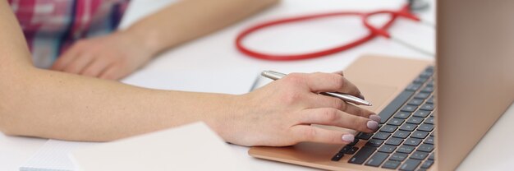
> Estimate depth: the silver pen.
1.6 m
